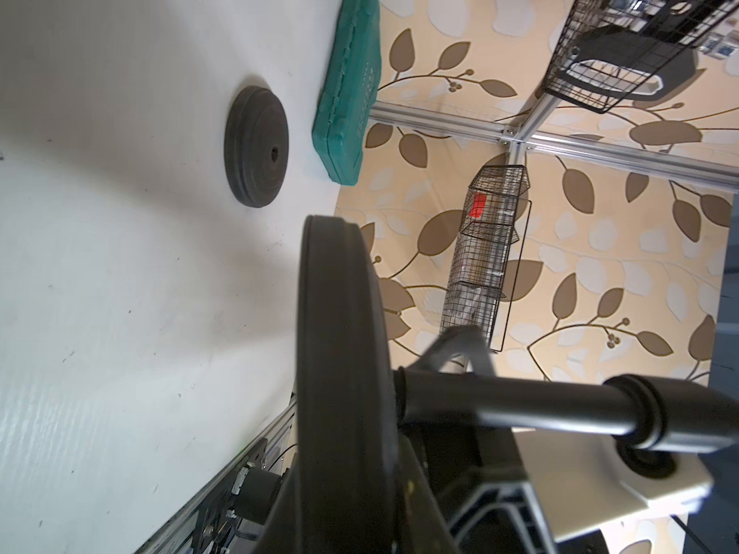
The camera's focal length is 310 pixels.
**From the camera, how far is point (582, 327)? Use centimetres. A rough figure will do.**
76 centimeters

**Using depth, how far is point (582, 327) from point (160, 209)? Use centimetres. A rough figure will do.**
87 centimeters

**Where along the depth axis is point (146, 520), counting from the camera? Use centimetres. A rough figure will do.**
27 centimeters

